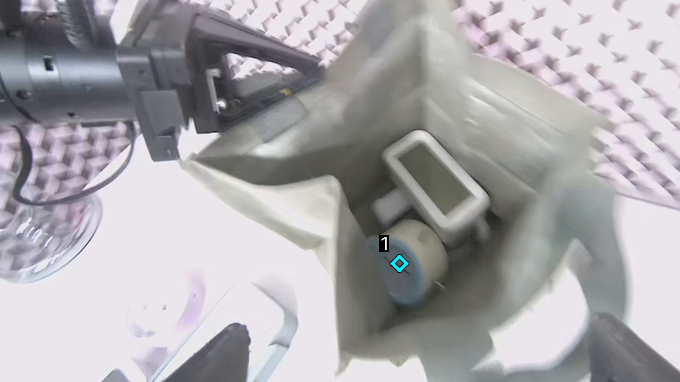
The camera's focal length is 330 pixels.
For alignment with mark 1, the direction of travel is right.
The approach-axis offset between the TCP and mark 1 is 20.9 cm.
